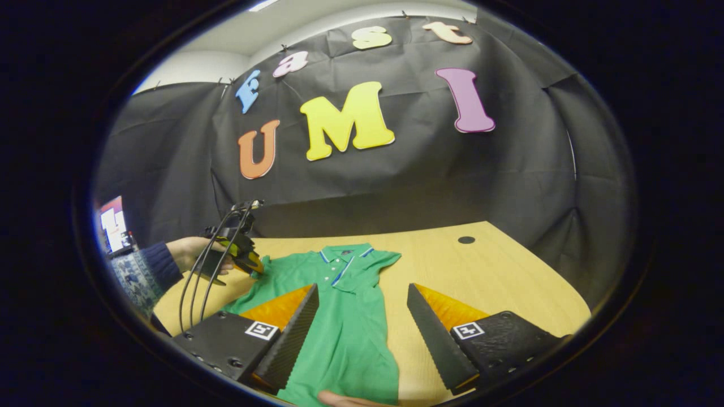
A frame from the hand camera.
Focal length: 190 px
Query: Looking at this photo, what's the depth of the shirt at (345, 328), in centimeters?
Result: 23.9 centimeters
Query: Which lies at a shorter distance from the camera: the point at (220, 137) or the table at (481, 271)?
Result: The table at (481, 271)
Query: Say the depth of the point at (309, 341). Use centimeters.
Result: 20.8 centimeters
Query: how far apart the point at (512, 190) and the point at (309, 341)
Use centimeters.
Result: 73.4 centimeters
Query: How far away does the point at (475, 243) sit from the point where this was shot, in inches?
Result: 17.0 inches
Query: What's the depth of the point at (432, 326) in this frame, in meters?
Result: 0.084 meters
